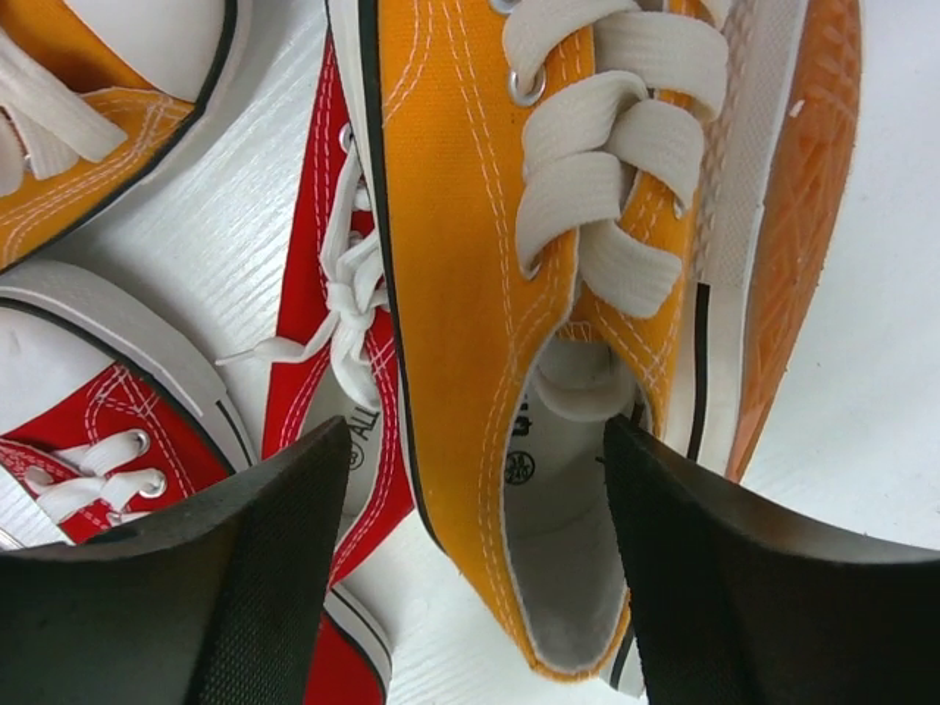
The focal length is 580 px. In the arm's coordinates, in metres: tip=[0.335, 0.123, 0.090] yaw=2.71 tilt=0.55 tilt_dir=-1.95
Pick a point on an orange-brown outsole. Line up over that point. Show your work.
Orange-brown outsole: pixel (817, 138)
Where the gripper would land: (471, 427)
Error right in the image ≈ 0.086 m
Error up in the image ≈ 0.072 m
Image right, in the arm's axes = (cos(yaw), sin(yaw)) = (cos(2.71), sin(2.71)) = (-0.908, 0.418)
Image up, in the arm's axes = (-sin(yaw), cos(yaw)) = (-0.418, -0.908)
Move = error right * image right + error up * image up = 0.086 * (-0.908, 0.418) + 0.072 * (-0.418, -0.908) = (-0.108, -0.029) m
Goal = tip + move = (0.335, 0.123) + (-0.108, -0.029) = (0.227, 0.094) m
Distance to move = sqrt((-0.108)^2 + (-0.029)^2) = 0.112 m
Lined up already (within 0.02 m)? 0.112 >= 0.02, so no
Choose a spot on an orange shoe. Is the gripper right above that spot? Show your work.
Orange shoe: pixel (109, 81)
Where the gripper would land: (471, 427)
Error right in the image ≈ -0.100 m
Error up in the image ≈ 0.087 m
Image right, in the arm's axes = (cos(yaw), sin(yaw)) = (cos(2.71), sin(2.71)) = (-0.908, 0.418)
Image up, in the arm's axes = (-sin(yaw), cos(yaw)) = (-0.418, -0.908)
Move = error right * image right + error up * image up = -0.100 * (-0.908, 0.418) + 0.087 * (-0.418, -0.908) = (0.054, -0.121) m
Goal = tip + move = (0.335, 0.123) + (0.054, -0.121) = (0.389, 0.002) m
Distance to move = sqrt(0.054^2 + (-0.121)^2) = 0.133 m
Lined up (within 0.02 m)? 0.133 >= 0.02, so no
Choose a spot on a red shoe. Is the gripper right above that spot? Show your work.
Red shoe: pixel (119, 422)
Where the gripper would land: (471, 427)
Error right in the image ≈ -0.125 m
Error up in the image ≈ -0.020 m
Image right, in the arm's axes = (cos(yaw), sin(yaw)) = (cos(2.71), sin(2.71)) = (-0.908, 0.418)
Image up, in the arm's axes = (-sin(yaw), cos(yaw)) = (-0.418, -0.908)
Move = error right * image right + error up * image up = -0.125 * (-0.908, 0.418) + (-0.020) * (-0.418, -0.908) = (0.122, -0.034) m
Goal = tip + move = (0.335, 0.123) + (0.122, -0.034) = (0.457, 0.089) m
Distance to move = sqrt(0.122^2 + (-0.034)^2) = 0.127 m
Lined up (within 0.02 m)? 0.127 >= 0.02, so no
